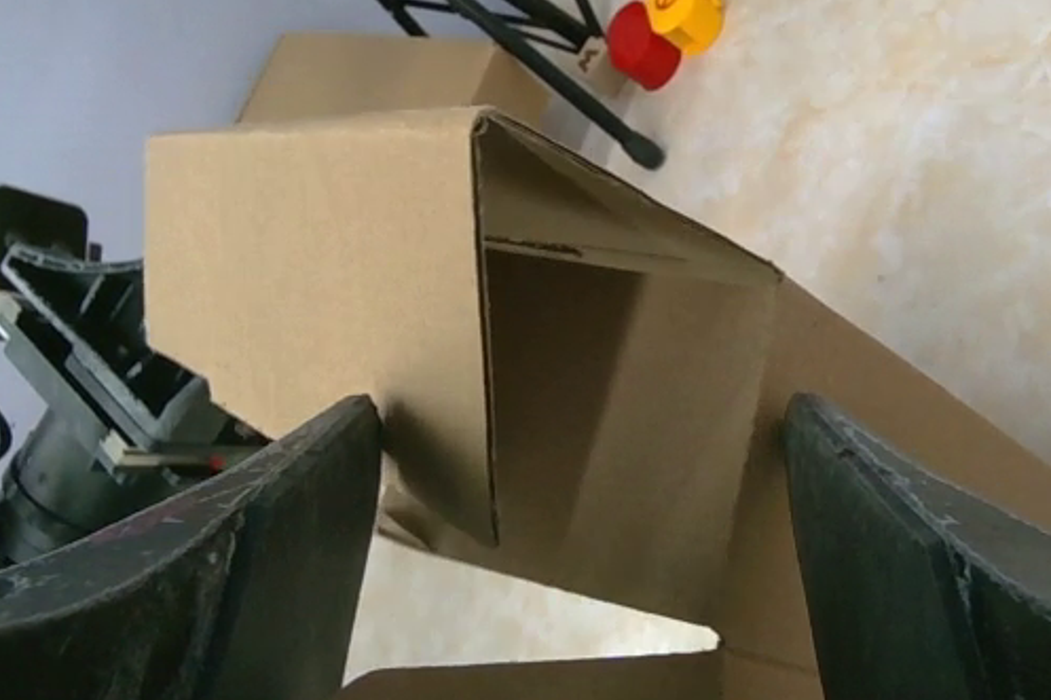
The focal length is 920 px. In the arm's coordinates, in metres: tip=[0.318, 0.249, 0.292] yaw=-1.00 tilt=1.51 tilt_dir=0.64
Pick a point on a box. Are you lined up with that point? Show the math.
Box: at (404, 256)
Going straight down, the gripper lands at: (583, 415)
Error right in the image: about -0.008 m
Error up in the image: about 0.019 m
Image right, in the arm's axes = (cos(yaw), sin(yaw)) = (cos(-1.00), sin(-1.00)) = (0.540, -0.841)
Image up, in the arm's axes = (-sin(yaw), cos(yaw)) = (0.841, 0.540)
Move = error right * image right + error up * image up = -0.008 * (0.540, -0.841) + 0.019 * (0.841, 0.540) = (0.012, 0.017) m
New position = tip + move = (0.318, 0.249) + (0.012, 0.017) = (0.330, 0.266) m
Distance to move = sqrt(0.012^2 + 0.017^2) = 0.021 m
Lined up (within 0.02 m)? 0.021 >= 0.02, so no
